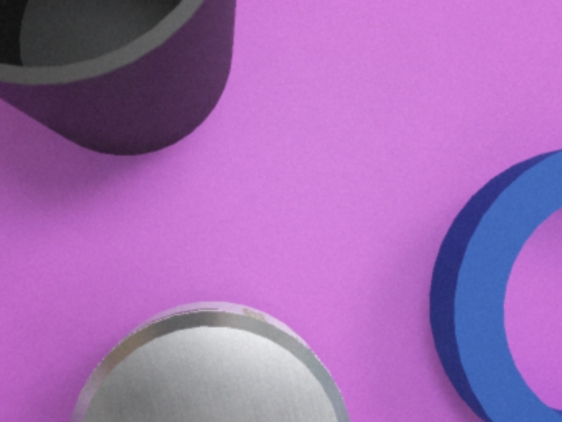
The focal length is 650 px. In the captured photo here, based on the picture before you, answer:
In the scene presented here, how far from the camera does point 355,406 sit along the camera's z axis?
0.222 meters

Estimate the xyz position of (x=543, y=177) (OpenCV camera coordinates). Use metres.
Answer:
(0.080, -0.010, 0.206)

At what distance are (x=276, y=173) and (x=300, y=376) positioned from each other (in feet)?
0.233

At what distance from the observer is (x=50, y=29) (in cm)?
21.3

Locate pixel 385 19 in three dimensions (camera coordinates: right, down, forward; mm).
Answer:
(35, -65, 228)

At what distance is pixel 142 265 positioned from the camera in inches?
8.55

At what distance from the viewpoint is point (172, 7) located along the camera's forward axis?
0.712ft

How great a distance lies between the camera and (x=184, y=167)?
22.0cm

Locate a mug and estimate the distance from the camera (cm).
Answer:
(64,15), 21.4 cm

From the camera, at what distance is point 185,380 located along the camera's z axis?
183mm

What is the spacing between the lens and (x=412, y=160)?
0.227 m

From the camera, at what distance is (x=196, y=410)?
183 mm
